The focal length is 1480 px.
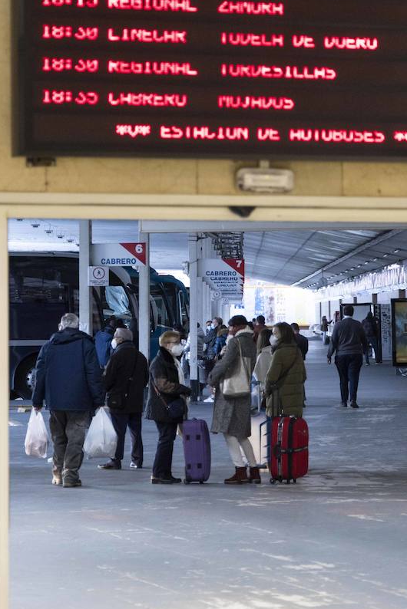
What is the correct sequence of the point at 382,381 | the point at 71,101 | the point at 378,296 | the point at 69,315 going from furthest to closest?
the point at 378,296 → the point at 382,381 → the point at 69,315 → the point at 71,101

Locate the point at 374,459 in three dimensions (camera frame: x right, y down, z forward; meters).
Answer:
(2.05, 1.87, 17.83)

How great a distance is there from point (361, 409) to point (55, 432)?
12.4 metres

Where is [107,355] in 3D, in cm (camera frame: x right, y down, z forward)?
(-141, 75, 2182)

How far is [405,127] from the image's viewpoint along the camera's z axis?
22.1 feet

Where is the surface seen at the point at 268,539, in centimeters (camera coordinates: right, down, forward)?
(51, 184, 1168)

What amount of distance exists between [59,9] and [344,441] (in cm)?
1452

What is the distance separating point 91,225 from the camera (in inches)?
955

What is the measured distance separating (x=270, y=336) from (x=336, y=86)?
53.0 ft

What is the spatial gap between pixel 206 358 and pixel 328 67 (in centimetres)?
2609

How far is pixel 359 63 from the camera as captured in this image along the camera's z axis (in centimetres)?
665

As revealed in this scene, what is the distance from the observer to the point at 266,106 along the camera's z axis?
21.5ft

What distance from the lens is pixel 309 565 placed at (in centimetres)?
1058

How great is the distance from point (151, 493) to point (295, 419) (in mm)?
1780

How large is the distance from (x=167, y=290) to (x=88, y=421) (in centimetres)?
2317

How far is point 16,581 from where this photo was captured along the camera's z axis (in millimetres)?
10108

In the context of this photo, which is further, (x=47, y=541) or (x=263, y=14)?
(x=47, y=541)

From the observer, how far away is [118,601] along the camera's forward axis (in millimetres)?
9366

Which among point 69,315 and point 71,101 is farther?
point 69,315

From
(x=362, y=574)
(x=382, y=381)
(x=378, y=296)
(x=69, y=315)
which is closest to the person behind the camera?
(x=362, y=574)

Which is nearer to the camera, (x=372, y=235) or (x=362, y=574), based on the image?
(x=362, y=574)

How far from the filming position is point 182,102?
6.46 meters

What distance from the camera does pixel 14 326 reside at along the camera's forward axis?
3093 centimetres
